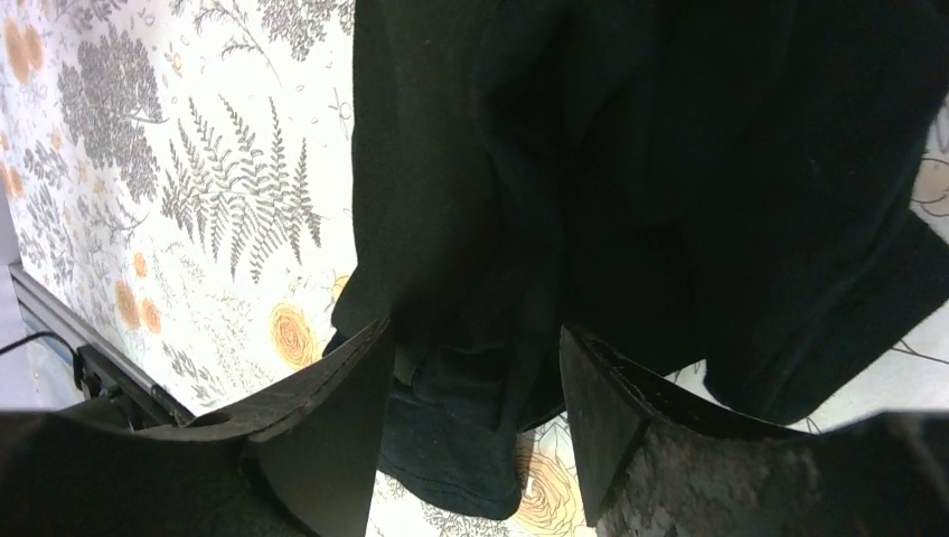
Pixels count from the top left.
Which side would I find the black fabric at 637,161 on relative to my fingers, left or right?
Right

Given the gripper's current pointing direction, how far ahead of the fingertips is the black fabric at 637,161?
Around 1.1 cm

